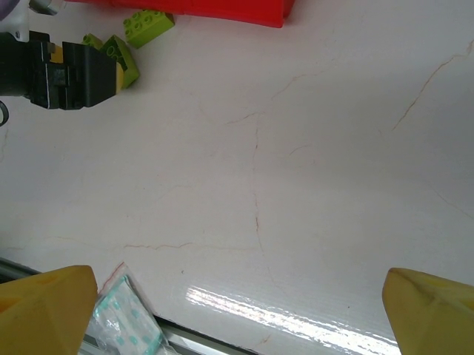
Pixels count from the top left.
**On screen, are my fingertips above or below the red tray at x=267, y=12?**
Below

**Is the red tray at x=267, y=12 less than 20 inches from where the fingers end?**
Yes

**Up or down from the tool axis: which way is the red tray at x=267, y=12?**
Up

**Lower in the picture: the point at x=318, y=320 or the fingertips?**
The point at x=318, y=320

